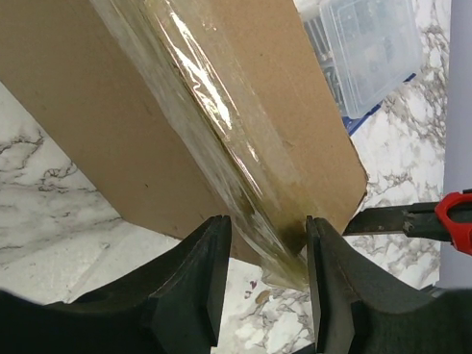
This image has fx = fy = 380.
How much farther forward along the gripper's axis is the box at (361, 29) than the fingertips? 13.1 in
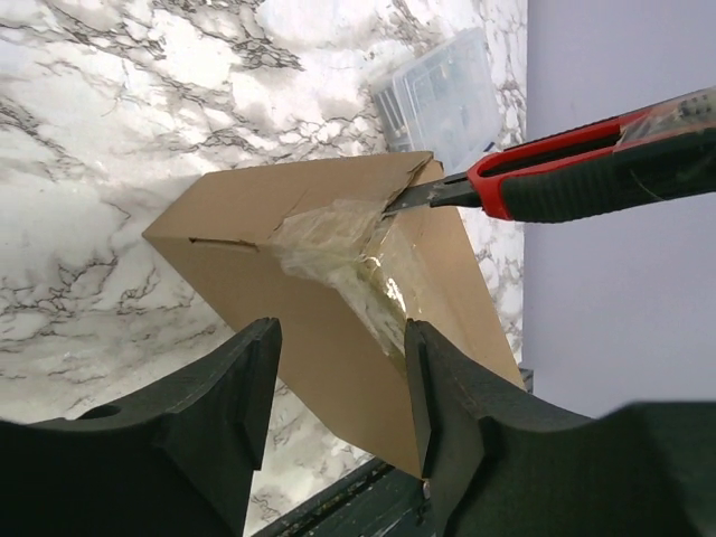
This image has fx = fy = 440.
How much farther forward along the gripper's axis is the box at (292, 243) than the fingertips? 1.2 in
